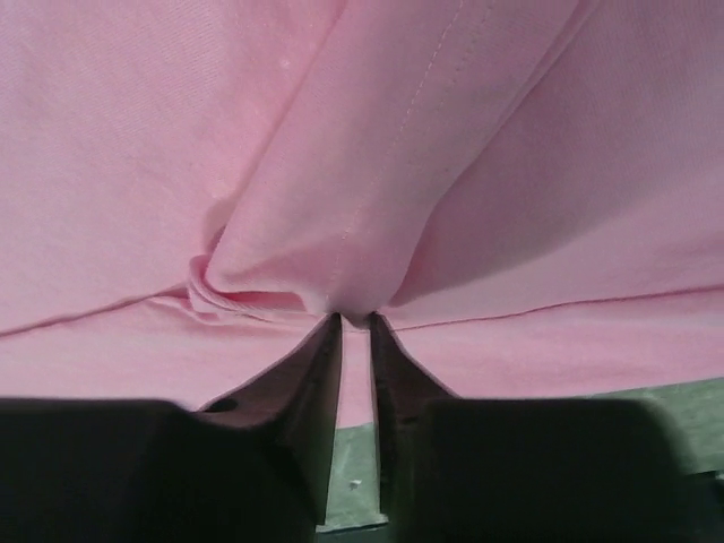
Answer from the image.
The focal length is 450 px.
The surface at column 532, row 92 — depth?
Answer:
4.2 in
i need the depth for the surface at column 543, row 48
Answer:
3.8 in
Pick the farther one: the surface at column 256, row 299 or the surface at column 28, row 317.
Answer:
The surface at column 28, row 317
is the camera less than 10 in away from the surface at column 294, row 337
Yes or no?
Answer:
Yes
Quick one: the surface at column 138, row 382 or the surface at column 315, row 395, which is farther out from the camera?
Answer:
The surface at column 138, row 382
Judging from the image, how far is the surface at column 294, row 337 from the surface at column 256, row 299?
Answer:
1.2 in
